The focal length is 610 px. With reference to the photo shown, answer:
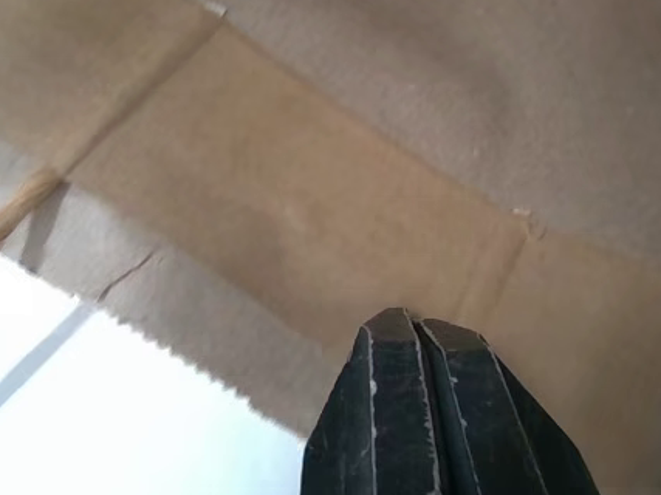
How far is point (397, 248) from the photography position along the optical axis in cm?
11.2

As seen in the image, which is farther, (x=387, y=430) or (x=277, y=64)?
(x=277, y=64)

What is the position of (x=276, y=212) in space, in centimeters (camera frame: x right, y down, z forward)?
(-1.0, -0.6, 11.3)

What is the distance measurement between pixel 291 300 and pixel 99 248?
34 millimetres

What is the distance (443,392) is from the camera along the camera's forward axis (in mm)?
72

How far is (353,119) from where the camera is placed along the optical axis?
0.122 metres

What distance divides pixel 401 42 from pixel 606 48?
43 millimetres

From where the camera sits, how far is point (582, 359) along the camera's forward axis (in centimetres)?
10.1

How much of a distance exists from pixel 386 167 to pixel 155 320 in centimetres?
5.1

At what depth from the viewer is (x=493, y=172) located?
0.118 m

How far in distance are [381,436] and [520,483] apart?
15 mm

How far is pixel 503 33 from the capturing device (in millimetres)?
128

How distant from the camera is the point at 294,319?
0.105 m

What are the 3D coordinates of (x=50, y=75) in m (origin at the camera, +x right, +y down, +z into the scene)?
(-0.054, -0.033, 0.121)

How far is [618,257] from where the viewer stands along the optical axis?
0.109m

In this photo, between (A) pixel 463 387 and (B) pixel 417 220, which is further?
(B) pixel 417 220

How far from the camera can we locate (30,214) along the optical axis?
109 mm

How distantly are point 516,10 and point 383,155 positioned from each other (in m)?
0.045

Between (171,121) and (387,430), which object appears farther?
(171,121)

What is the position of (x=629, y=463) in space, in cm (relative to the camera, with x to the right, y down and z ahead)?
(4.7, 3.4, 9.3)
